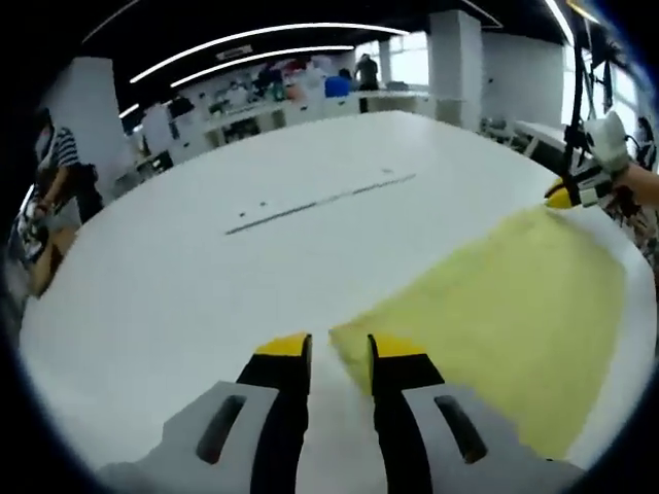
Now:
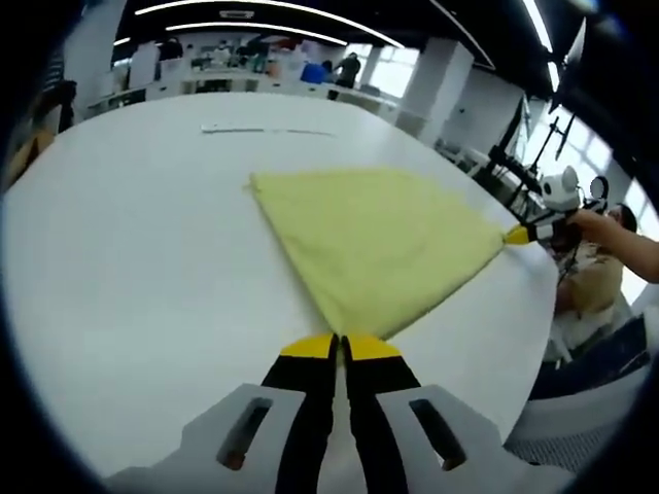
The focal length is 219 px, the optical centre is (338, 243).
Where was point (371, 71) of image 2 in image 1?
[388, 67]
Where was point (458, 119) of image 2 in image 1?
[491, 91]
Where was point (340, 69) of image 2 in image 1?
[358, 74]
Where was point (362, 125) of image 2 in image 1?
[430, 140]
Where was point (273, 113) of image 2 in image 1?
[317, 159]
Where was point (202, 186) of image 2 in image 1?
hidden
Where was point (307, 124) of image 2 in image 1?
[370, 166]
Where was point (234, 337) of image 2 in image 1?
out of view
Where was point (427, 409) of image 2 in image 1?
on the gripper
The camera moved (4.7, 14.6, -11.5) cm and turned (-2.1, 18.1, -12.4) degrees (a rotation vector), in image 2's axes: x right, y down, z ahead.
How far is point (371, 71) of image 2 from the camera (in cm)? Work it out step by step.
Same point in image 1: (388, 67)
Lens distortion: too large to triangulate
Depth ~ 435.1 cm
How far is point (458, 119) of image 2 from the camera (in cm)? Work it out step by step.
Same point in image 1: (491, 91)
Lens distortion: too large to triangulate
Depth ~ 365.5 cm
